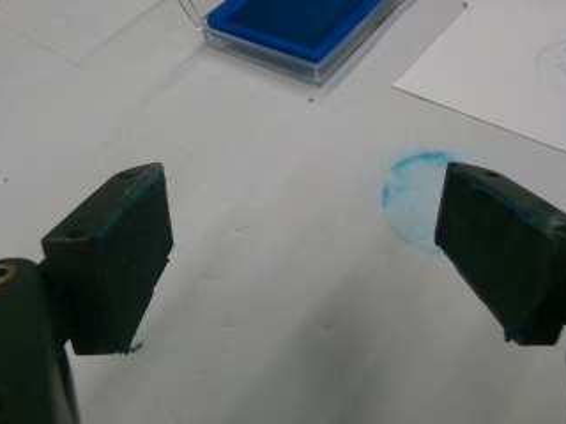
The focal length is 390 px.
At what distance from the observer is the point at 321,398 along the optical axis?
0.123 meters

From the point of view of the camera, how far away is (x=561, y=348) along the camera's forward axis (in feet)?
0.392

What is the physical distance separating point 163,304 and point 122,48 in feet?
0.622

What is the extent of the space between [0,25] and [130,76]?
0.159 meters

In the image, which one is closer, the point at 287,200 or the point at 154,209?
the point at 154,209

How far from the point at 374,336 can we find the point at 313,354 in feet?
0.070

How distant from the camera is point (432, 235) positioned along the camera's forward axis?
147mm

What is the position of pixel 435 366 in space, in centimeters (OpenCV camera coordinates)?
(4.9, 5.0, 12.3)

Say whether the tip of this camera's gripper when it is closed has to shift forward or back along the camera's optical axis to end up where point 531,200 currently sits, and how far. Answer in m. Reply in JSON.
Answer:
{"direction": "back", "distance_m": 0.026}

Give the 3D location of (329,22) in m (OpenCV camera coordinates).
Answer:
(0.026, -0.104, 0.209)

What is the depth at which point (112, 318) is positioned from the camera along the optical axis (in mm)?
77

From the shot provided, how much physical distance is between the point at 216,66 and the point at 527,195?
0.191 meters

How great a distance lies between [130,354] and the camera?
0.142m

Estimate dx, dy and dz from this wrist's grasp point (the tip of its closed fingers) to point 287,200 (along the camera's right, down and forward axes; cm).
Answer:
(-0.3, 0.0, 6.0)

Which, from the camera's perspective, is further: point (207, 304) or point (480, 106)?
point (480, 106)

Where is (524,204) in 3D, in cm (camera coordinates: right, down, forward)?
(5.1, -0.2, 8.0)

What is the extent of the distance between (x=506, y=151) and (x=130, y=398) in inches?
6.97

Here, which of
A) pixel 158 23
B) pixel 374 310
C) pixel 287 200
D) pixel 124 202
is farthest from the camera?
pixel 158 23

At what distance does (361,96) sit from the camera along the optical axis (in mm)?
195

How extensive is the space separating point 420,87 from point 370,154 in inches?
1.96

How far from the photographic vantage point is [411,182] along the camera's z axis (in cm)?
16.2

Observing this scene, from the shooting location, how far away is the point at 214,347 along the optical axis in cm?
13.8

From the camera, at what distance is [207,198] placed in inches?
6.90

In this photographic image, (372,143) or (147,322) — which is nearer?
(147,322)

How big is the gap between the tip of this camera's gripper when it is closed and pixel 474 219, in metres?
0.044

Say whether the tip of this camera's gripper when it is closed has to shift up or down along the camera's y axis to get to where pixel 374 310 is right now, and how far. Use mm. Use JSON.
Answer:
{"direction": "down", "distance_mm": 39}

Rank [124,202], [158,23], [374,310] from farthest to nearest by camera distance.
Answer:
[158,23] > [374,310] > [124,202]
